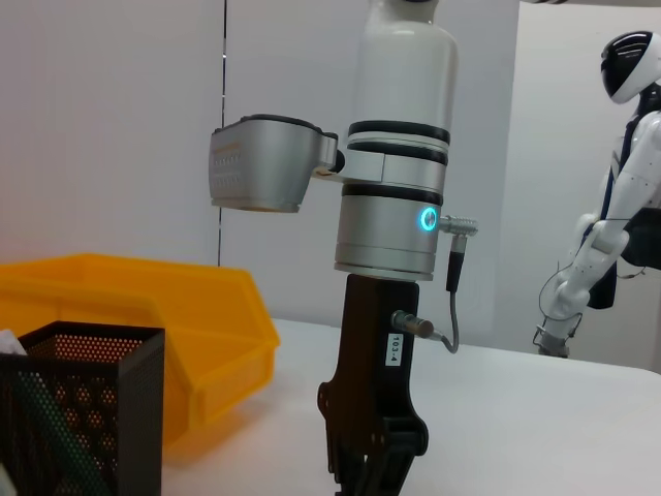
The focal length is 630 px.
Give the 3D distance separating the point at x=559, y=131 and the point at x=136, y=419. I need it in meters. 2.276
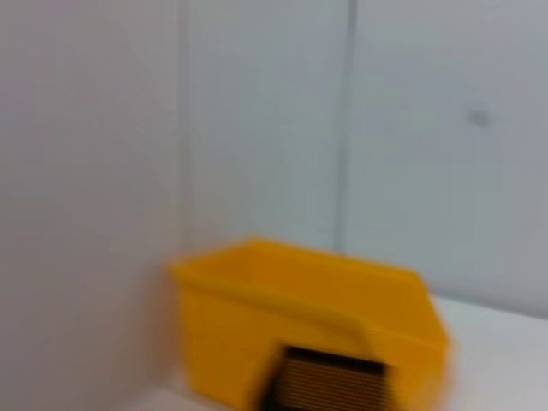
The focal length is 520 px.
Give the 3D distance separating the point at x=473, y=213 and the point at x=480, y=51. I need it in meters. 0.225
